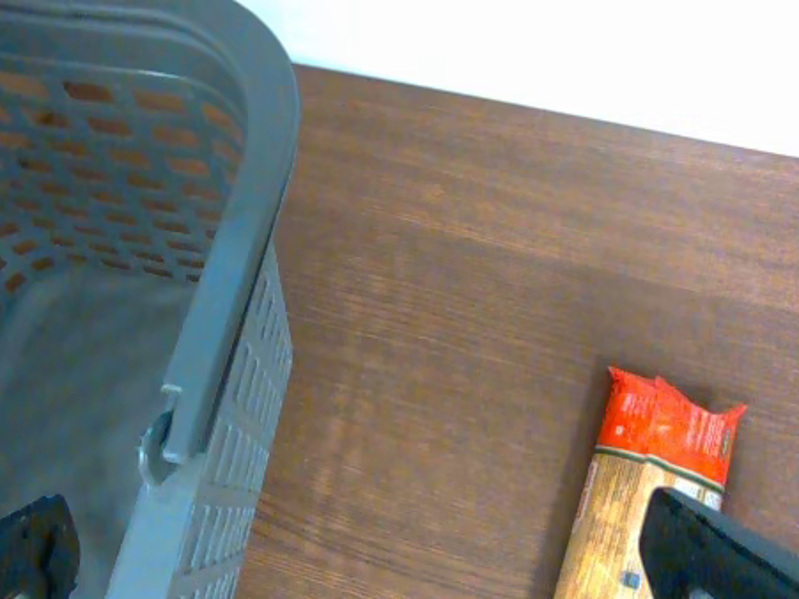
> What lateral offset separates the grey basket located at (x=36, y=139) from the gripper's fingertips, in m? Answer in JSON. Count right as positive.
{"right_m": -0.181}
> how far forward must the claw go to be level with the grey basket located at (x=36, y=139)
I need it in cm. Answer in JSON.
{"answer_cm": 25.5}
